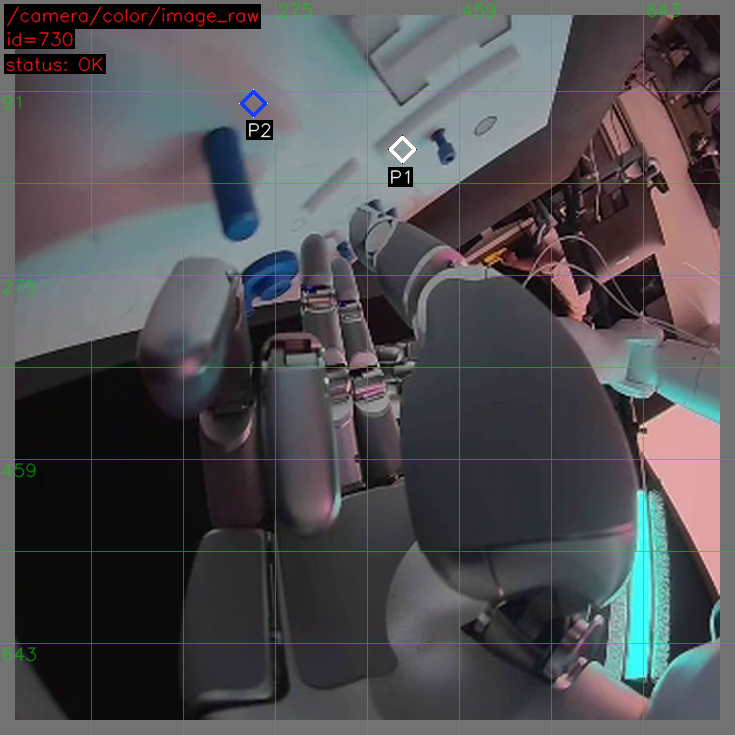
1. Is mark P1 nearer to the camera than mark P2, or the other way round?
mark P2
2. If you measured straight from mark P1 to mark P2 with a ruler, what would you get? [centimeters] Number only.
11.6
